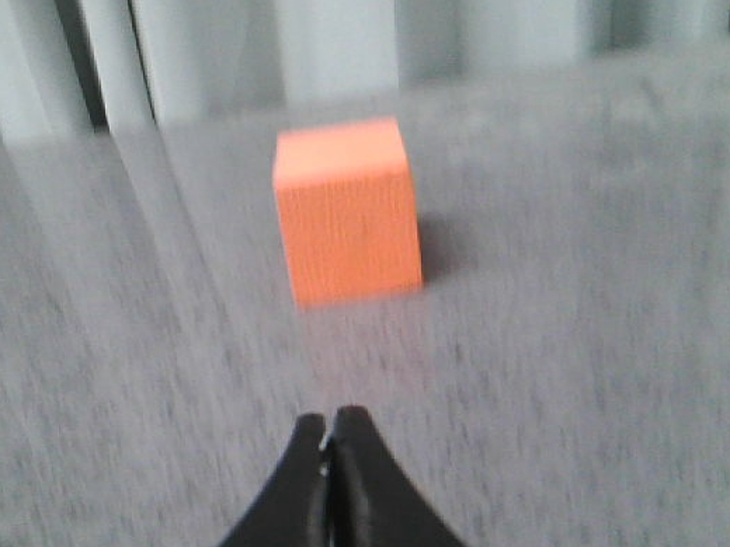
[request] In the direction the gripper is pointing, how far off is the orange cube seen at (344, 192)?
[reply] The orange cube seen at (344, 192) is 190 mm ahead.
